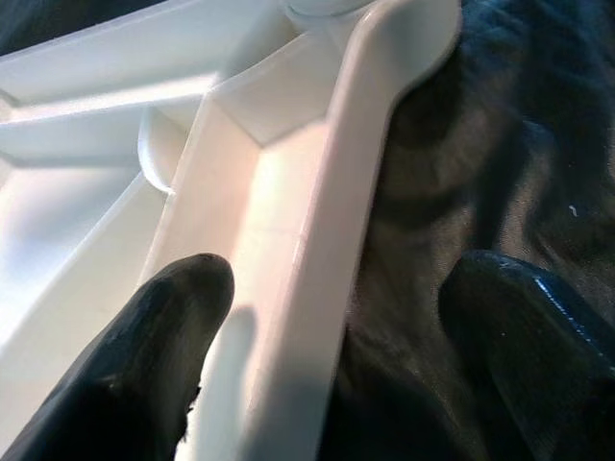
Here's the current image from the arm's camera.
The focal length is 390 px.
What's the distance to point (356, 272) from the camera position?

11.3 centimeters

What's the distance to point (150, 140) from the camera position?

15.4 centimeters

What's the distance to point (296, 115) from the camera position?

15.3 centimeters

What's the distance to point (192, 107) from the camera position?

15.5 centimeters

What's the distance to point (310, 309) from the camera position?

9.8 centimeters

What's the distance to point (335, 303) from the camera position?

10.5 centimeters

